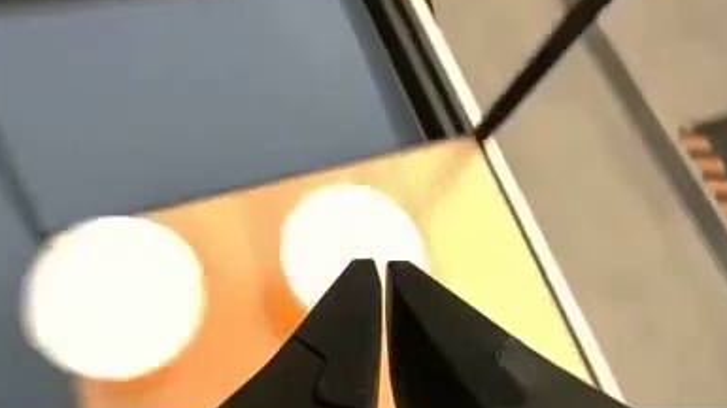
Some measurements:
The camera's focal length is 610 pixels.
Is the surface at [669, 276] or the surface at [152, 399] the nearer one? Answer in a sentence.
The closer one is the surface at [152, 399].
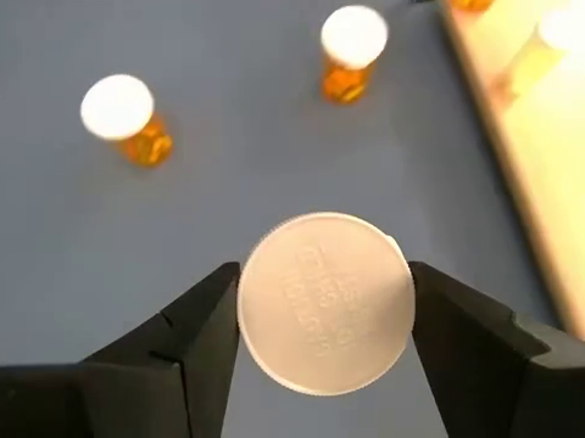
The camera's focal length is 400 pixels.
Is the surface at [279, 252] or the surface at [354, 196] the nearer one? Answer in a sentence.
The closer one is the surface at [279, 252].
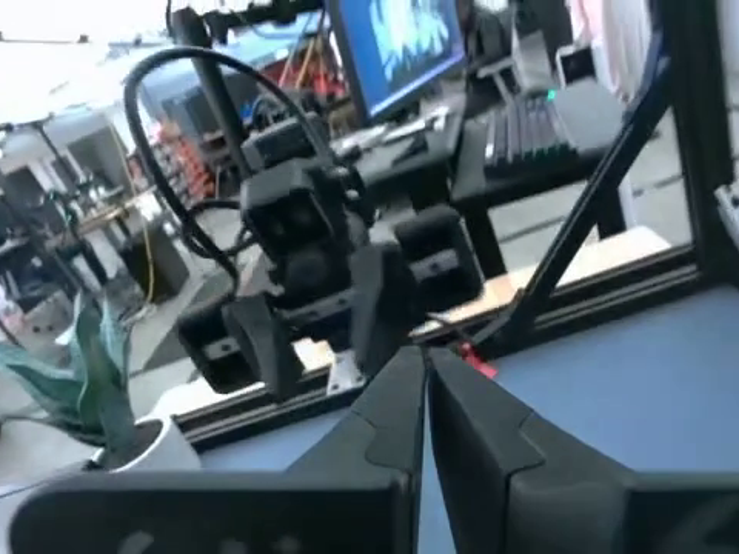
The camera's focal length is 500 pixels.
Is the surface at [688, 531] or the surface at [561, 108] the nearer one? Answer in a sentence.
The closer one is the surface at [688, 531].
